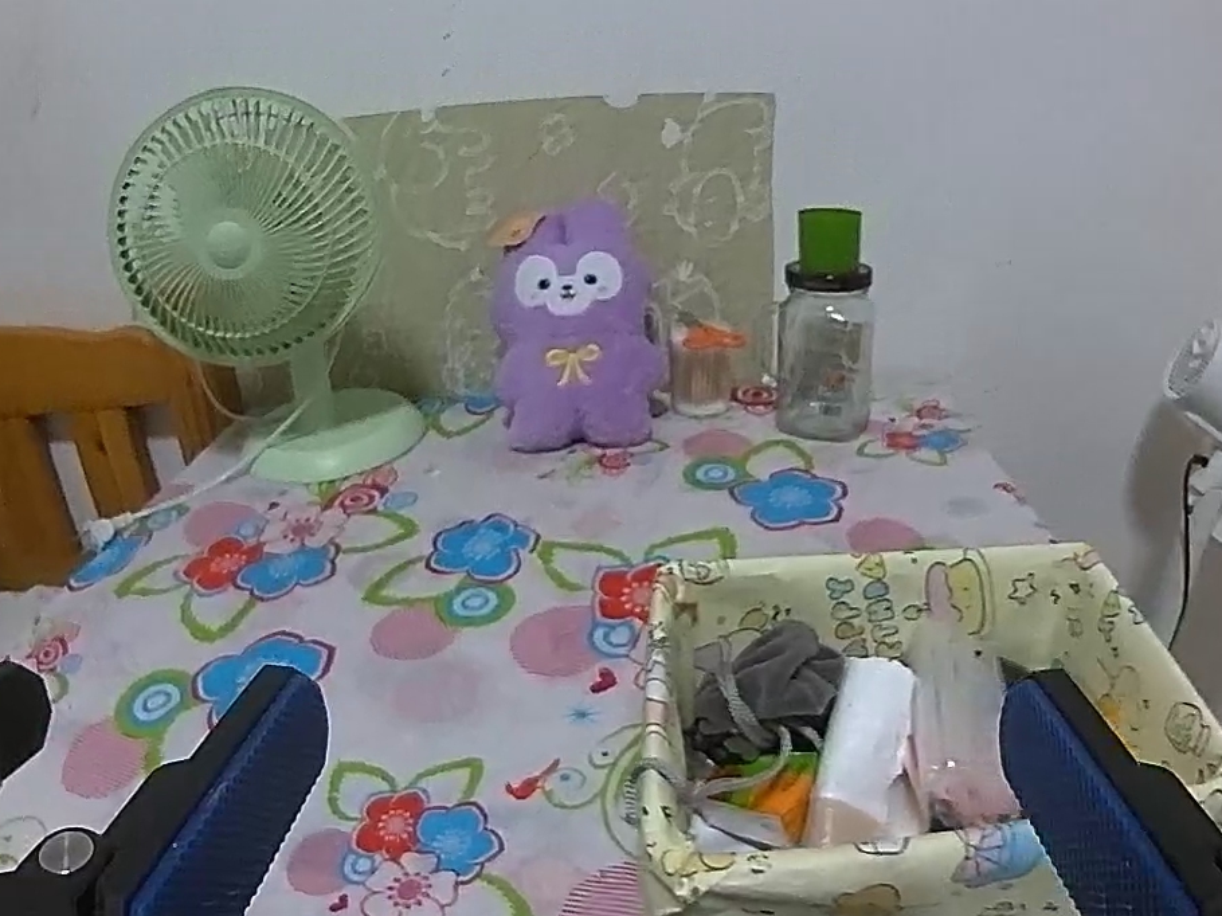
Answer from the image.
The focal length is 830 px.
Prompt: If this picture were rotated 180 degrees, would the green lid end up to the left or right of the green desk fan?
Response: Left

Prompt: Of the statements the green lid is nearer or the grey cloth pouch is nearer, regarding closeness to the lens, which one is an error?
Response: The green lid is nearer

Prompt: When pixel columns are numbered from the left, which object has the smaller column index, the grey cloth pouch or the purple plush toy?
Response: The purple plush toy

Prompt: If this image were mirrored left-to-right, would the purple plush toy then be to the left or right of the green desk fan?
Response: Left

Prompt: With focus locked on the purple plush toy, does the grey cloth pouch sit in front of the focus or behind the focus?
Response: In front of the focus

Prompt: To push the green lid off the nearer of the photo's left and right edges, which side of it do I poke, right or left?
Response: Left

